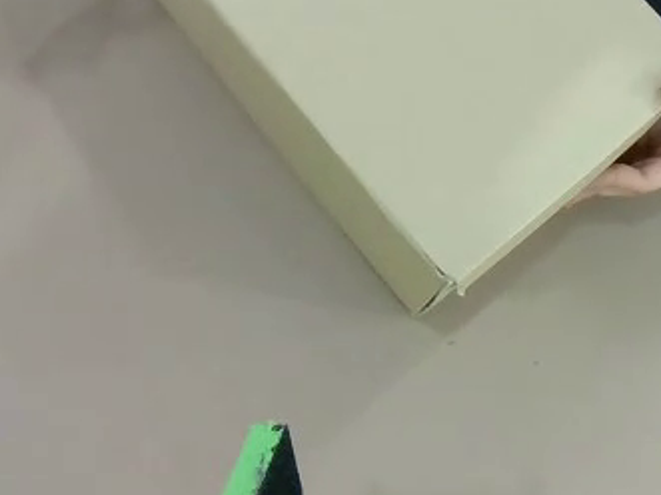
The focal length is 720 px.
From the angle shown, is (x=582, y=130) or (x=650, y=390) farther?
(x=650, y=390)

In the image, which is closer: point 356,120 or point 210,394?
point 356,120

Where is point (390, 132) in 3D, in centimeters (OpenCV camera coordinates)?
(3.1, -6.0, 37.4)

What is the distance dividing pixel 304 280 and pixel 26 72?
264 mm

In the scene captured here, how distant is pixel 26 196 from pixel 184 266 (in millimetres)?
129

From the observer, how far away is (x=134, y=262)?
47.7 cm

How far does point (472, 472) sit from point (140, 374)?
0.737ft

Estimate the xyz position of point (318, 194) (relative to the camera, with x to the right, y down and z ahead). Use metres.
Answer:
(-0.008, -0.035, 0.476)

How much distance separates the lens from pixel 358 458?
0.452 metres

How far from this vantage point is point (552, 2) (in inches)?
15.57

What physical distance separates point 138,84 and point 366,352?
9.83 inches

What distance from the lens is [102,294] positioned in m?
0.471

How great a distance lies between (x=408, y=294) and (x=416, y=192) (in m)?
0.095

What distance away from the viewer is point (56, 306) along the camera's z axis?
1.537 ft

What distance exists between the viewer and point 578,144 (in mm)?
375

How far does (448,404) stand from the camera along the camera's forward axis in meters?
0.461

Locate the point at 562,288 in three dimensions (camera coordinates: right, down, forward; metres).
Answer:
(0.159, 0.029, 0.480)

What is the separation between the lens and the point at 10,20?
516 mm

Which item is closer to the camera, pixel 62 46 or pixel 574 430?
pixel 574 430

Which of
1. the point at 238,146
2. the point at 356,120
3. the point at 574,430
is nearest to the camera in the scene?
the point at 356,120

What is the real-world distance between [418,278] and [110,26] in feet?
1.012

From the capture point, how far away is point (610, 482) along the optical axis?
1.477 ft

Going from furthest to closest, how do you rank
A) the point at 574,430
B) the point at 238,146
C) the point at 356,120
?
the point at 238,146 > the point at 574,430 > the point at 356,120
